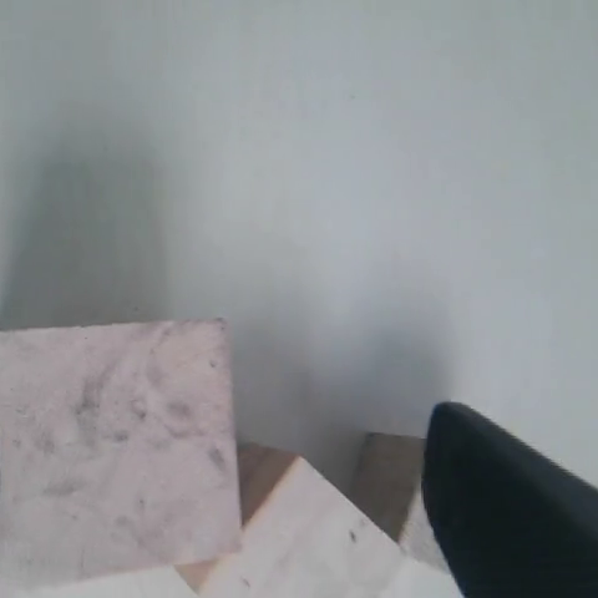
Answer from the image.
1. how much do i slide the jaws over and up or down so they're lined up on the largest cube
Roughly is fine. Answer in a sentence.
I'd say 3 centimeters left and 4 centimeters down.
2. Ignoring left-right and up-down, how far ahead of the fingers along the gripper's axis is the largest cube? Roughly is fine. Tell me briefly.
Close to 6 centimeters.
